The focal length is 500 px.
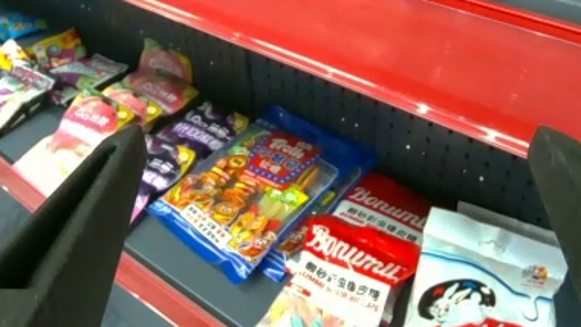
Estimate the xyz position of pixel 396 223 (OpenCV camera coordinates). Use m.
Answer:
(0.127, 0.072, 0.596)

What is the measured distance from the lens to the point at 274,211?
59.9cm

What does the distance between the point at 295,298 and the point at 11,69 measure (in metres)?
0.639

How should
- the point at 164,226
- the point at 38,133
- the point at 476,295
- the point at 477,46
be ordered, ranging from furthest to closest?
the point at 38,133
the point at 164,226
the point at 476,295
the point at 477,46

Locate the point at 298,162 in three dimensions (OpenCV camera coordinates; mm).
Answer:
(13, 0, 651)

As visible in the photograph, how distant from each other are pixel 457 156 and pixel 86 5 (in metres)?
0.727

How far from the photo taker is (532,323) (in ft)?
1.544

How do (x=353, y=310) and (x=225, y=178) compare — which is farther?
(x=225, y=178)

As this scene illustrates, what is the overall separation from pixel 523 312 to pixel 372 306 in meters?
0.142

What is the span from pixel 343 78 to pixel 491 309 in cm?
38.4

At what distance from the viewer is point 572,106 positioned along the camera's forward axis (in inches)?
5.61

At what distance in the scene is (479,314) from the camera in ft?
1.565

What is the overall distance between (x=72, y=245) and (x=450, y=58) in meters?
0.122

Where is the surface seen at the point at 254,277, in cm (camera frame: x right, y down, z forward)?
(-3.9, 12.8, 56.7)

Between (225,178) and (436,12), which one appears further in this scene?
(225,178)

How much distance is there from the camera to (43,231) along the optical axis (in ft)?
0.290

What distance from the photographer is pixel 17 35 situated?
3.168 ft

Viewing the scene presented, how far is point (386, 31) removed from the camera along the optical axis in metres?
0.168

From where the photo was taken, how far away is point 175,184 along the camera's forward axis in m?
0.637

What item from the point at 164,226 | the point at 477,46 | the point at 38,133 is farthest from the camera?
the point at 38,133

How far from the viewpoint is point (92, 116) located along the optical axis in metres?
0.727
